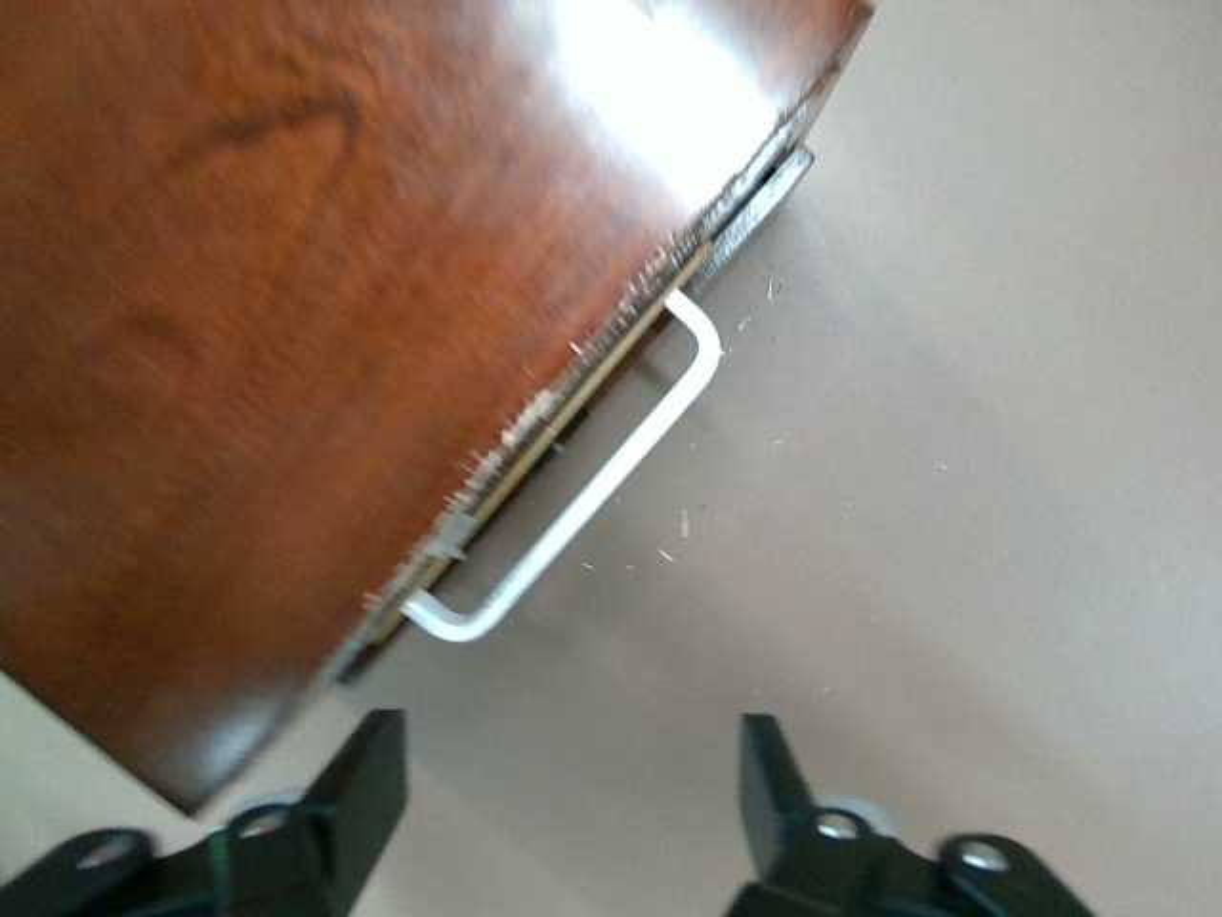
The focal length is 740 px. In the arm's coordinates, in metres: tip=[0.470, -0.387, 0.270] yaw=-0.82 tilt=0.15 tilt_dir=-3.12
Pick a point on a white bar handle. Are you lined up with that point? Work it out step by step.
White bar handle: pixel (592, 499)
Going straight down, the gripper lands at: (647, 476)
Offset right in the picture ≈ -0.015 m
Offset up in the picture ≈ 0.017 m (as if seen from straight overhead; perspective puts the point's pixel below the landing spot)
Picture right, in the arm's axes = (cos(yaw), sin(yaw)) = (cos(-0.82), sin(-0.82)) = (0.682, -0.731)
Picture up, in the arm's axes = (-sin(yaw), cos(yaw)) = (0.731, 0.682)
Move = offset right * picture right + offset up * picture up = -0.015 * (0.682, -0.731) + 0.017 * (0.731, 0.682) = (0.002, 0.023) m
New position = tip + move = (0.470, -0.387) + (0.002, 0.023) = (0.472, -0.364) m
Distance to move = sqrt(0.002^2 + 0.023^2) = 0.023 m
Lined up (within 0.02 m)? 0.023 >= 0.02, so no
